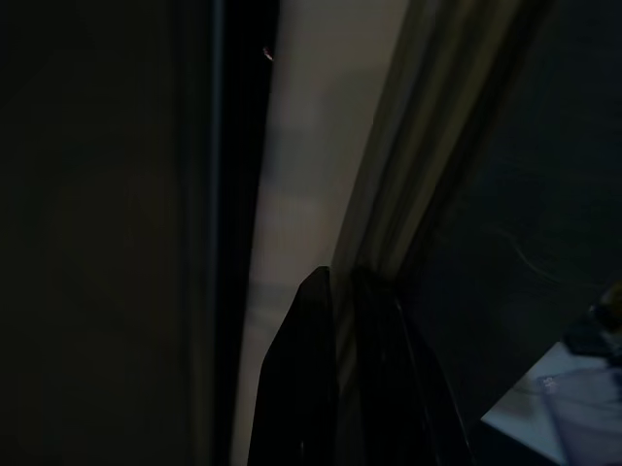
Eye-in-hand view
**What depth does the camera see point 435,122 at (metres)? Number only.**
0.085

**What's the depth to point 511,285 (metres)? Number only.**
0.101

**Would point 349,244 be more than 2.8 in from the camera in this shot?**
yes

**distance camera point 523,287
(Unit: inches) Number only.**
4.0

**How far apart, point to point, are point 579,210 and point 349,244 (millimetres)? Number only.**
57

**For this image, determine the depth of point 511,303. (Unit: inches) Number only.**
4.0

